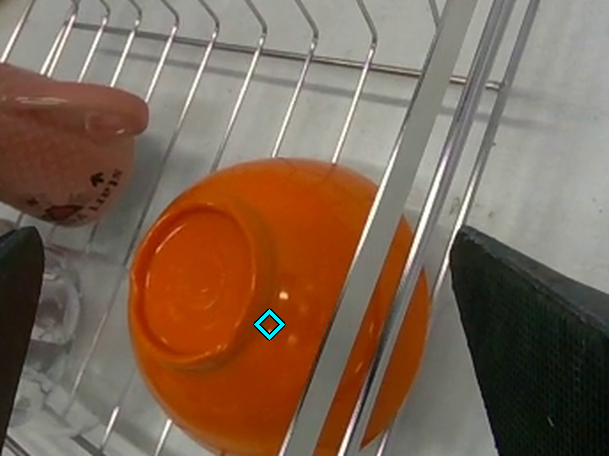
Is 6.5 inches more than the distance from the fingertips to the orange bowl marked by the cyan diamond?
Yes
